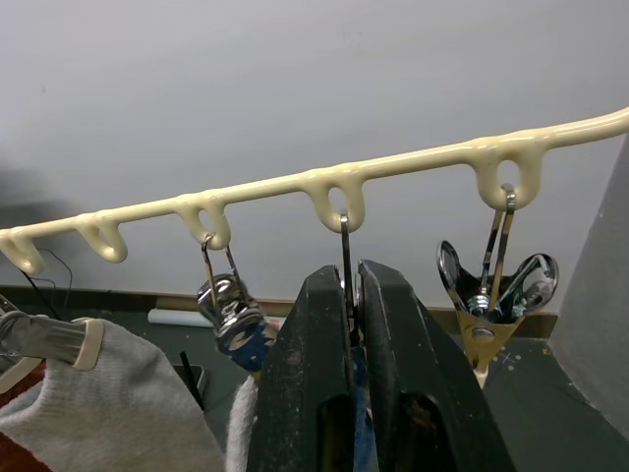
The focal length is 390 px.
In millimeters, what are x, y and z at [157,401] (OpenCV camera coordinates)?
(-87, 94, 214)

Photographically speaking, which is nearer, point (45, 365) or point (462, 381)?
point (462, 381)

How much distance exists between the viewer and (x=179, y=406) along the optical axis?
0.227 m

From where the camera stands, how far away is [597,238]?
2.680ft

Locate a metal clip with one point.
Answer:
(346, 241)

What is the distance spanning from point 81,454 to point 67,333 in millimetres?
65

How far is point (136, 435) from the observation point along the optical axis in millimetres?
207

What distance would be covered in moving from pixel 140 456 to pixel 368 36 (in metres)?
0.713

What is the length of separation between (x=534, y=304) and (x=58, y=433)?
0.219 m

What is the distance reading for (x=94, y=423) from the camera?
0.188 m

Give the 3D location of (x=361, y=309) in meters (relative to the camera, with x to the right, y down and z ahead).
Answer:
(0.012, 0.019, 0.095)

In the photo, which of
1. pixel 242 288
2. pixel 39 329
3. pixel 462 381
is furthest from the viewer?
pixel 39 329

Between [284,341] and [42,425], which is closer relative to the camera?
[284,341]

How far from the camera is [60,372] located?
0.173 m

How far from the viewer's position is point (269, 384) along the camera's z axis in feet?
0.211

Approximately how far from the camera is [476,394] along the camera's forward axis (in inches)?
2.46

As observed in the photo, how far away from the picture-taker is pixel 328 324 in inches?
2.90

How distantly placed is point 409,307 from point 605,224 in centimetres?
92.2
